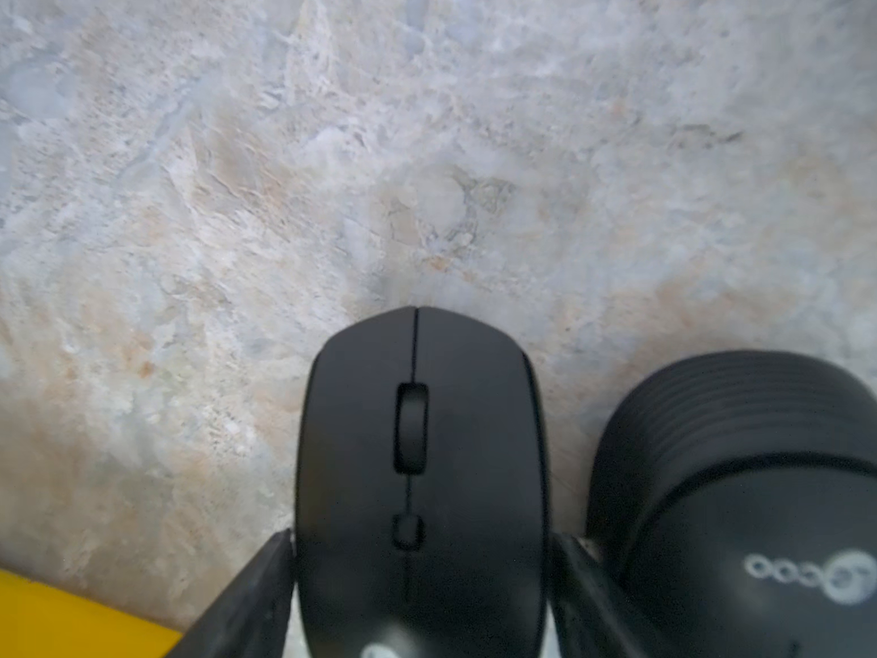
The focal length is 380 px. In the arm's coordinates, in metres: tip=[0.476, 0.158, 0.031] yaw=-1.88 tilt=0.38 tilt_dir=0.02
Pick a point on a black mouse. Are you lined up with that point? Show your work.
Black mouse: pixel (415, 457)
Spot straight below the gripper: (437, 555)
Error right in the picture ≈ -0.004 m
Error up in the picture ≈ 0.029 m
Picture right, in the arm's axes = (cos(yaw), sin(yaw)) = (cos(-1.88), sin(-1.88)) = (-0.304, -0.953)
Picture up, in the arm's axes = (-sin(yaw), cos(yaw)) = (0.953, -0.304)
Move = error right × picture right + error up × picture up = -0.004 × (-0.304, -0.953) + 0.029 × (0.953, -0.304) = (0.029, -0.005) m
Goal = tip + move = (0.476, 0.158) + (0.029, -0.005) = (0.505, 0.153) m
Length of the move = √(0.029² + (-0.005)²) = 0.029 m
Lined up (within 0.02 m)? 0.029 ≥ 0.02, so no
